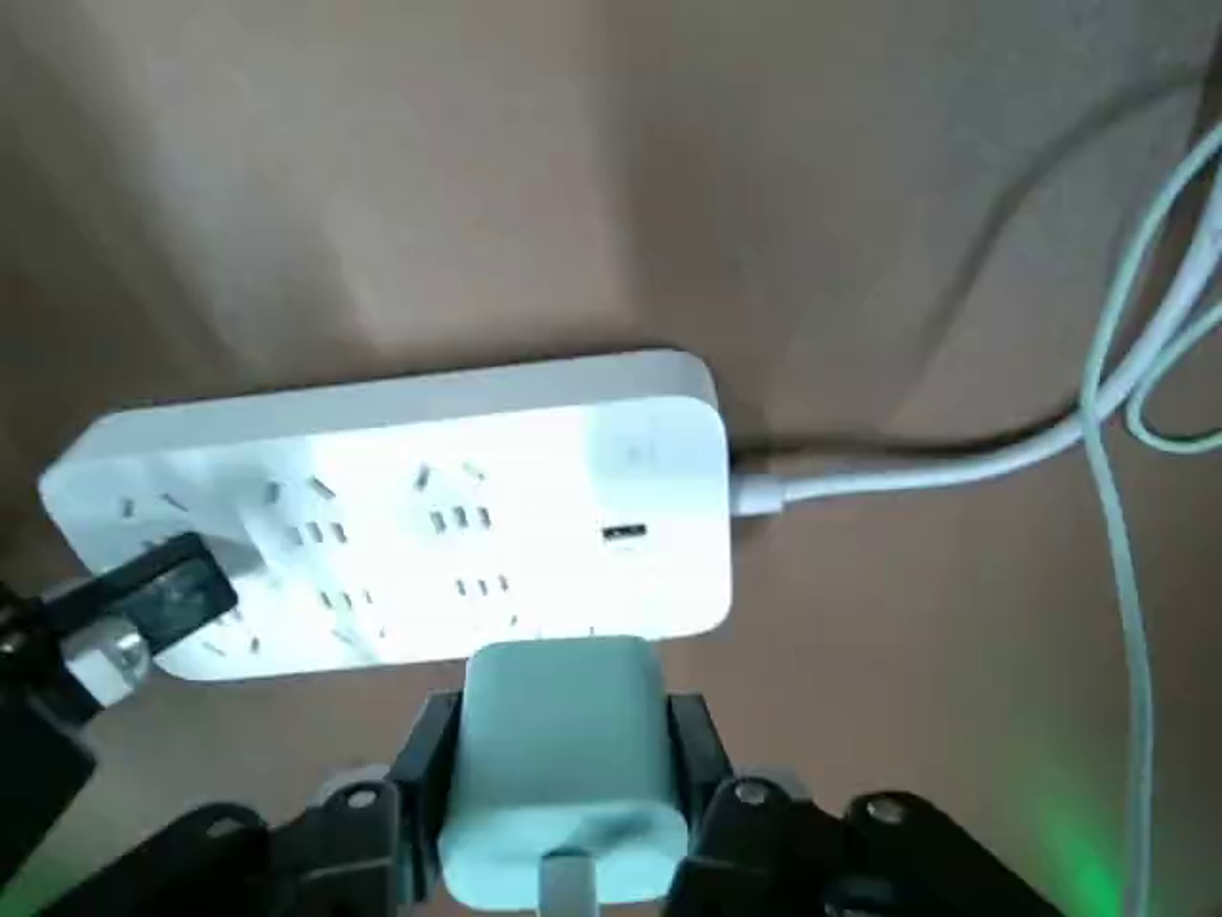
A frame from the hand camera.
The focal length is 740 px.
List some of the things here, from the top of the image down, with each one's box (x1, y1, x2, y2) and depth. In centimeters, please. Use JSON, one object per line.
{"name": "light green cable", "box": [1079, 124, 1222, 917], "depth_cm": 35.3}
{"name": "light green cable", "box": [1127, 302, 1222, 455], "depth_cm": 20.6}
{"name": "white power strip", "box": [40, 352, 731, 680], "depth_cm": 20.0}

